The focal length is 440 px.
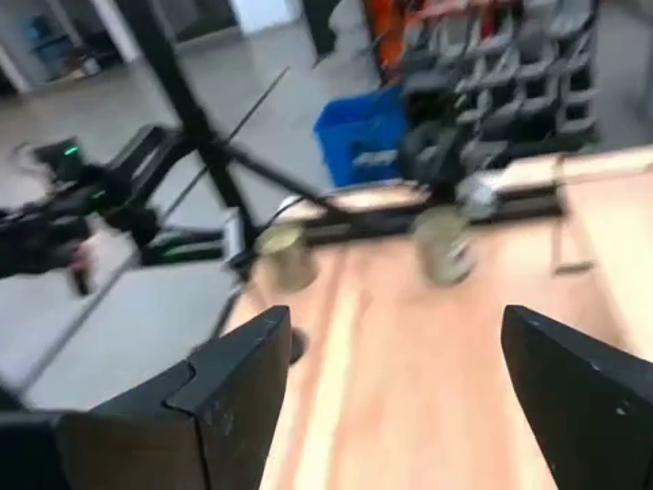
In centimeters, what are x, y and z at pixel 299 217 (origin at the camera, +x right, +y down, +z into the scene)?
(-5.2, -5.6, 90.6)

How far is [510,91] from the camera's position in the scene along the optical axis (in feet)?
7.00

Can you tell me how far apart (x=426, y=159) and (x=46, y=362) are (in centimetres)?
257.8

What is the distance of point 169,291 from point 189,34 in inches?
167.88

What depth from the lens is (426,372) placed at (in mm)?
545

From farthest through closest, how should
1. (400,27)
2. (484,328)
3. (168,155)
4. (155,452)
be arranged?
(400,27) → (168,155) → (484,328) → (155,452)

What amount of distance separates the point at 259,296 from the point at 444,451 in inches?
16.29

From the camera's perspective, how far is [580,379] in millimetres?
70

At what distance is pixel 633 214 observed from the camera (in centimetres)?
44.2

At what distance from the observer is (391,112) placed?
103.32 inches

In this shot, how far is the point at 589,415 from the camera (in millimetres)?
68

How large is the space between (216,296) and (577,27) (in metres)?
2.17

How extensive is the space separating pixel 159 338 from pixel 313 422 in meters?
1.93

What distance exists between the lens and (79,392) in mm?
2124

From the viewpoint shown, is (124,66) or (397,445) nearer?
(397,445)

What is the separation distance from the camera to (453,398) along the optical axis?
50.7cm

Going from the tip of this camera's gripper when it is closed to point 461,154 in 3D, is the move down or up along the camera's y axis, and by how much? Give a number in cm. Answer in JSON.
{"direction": "up", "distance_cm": 12.2}

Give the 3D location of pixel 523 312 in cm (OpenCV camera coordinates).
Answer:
(4.4, 1.5, 9.5)

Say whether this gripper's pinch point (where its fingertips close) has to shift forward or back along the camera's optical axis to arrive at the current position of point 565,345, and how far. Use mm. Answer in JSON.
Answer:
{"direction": "back", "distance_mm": 33}

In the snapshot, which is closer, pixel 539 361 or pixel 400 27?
pixel 539 361

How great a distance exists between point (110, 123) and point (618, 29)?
4671mm

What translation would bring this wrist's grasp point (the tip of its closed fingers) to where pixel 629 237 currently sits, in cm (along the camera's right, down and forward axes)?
(28.5, -2.7, 31.1)

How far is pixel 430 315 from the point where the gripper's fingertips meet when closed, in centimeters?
53.2

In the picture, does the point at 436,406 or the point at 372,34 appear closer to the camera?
the point at 436,406

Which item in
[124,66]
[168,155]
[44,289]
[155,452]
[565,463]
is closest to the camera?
[155,452]

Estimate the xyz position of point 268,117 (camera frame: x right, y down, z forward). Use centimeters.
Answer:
(-50.6, -112.8, 395.4)

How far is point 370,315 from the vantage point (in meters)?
0.65
